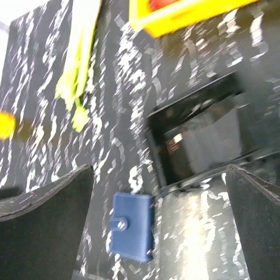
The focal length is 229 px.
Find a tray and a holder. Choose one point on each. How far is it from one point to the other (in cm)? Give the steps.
Tray: pixel (155, 151), depth ≈ 35.5 cm
Holder: pixel (132, 226), depth ≈ 38.1 cm
Gap in the image plane ≈ 13.3 cm
Depth gap = 38.1 − 35.5 = 2.6 cm
Total distance = √(gap in the image plane² + depth gap²) = √(13.3² + 2.6²) = 13.6 cm
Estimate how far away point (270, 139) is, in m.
0.319
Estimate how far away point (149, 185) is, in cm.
39.7
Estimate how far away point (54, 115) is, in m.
0.558
